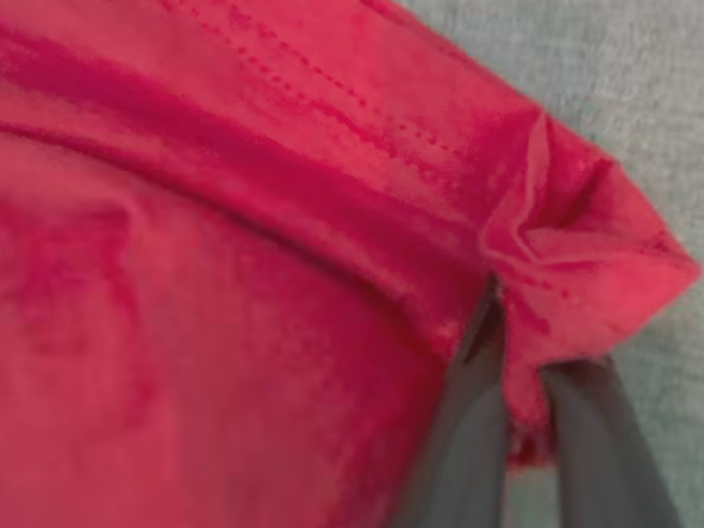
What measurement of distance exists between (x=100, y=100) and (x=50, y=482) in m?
0.069

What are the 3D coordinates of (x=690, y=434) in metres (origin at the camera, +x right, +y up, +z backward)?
(0.055, -0.029, -0.088)

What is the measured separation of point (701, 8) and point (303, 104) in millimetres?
62

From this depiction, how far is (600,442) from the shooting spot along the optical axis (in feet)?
0.209

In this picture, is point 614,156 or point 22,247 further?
point 22,247

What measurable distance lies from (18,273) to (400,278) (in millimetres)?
68

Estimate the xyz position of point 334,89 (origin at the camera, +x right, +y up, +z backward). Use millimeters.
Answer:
(-3, 27, -93)

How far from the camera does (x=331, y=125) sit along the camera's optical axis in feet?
0.310

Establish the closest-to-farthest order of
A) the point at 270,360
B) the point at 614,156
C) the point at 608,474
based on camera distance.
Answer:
the point at 608,474 → the point at 614,156 → the point at 270,360

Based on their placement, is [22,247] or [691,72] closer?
[691,72]

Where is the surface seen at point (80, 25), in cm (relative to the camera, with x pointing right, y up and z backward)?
(-4.2, 3.8, -10.2)

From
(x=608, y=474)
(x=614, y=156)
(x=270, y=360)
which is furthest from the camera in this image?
(x=270, y=360)

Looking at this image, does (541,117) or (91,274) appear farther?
(91,274)

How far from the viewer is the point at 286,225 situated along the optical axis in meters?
0.101

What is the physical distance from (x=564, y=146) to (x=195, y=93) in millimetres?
59

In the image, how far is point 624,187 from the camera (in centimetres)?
8.1

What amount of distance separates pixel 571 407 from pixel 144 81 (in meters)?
0.082

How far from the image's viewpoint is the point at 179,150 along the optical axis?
0.104 meters

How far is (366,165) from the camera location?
3.71 inches

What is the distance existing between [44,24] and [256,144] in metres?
0.039

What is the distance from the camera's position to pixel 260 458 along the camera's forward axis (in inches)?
4.33

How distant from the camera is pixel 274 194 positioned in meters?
0.101

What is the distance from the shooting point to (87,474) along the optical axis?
0.123m
